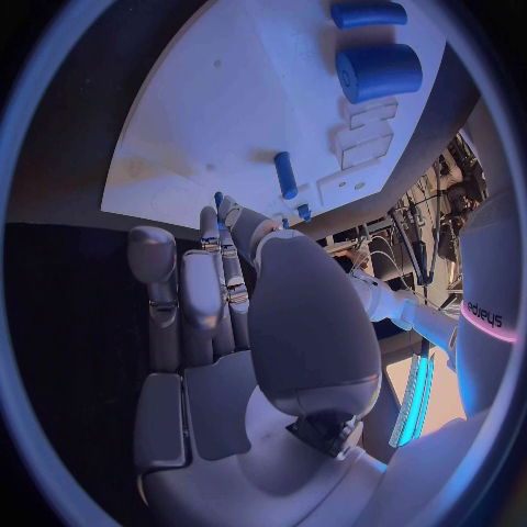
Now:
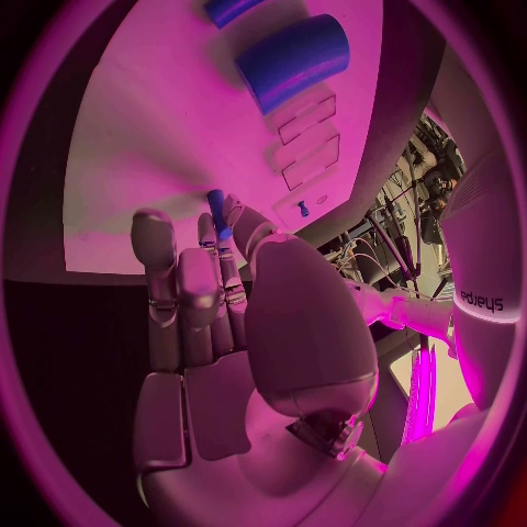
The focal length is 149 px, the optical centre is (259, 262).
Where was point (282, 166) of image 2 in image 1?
[344, 147]
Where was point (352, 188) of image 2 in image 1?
[386, 182]
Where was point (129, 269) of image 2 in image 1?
[171, 218]
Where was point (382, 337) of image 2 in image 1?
[384, 338]
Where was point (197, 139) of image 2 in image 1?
[284, 102]
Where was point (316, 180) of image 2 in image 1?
[361, 167]
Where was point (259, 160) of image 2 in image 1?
[324, 137]
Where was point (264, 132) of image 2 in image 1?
[336, 114]
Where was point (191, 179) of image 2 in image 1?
[265, 136]
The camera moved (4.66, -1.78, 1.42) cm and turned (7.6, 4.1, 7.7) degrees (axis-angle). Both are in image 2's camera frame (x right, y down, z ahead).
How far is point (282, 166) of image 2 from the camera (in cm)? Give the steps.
Same point in image 1: (344, 147)
Lens distortion: too large to triangulate
Depth: about 13.1 cm
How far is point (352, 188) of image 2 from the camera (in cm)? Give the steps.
Same point in image 1: (386, 182)
Lens distortion: too large to triangulate
Depth: about 27.7 cm
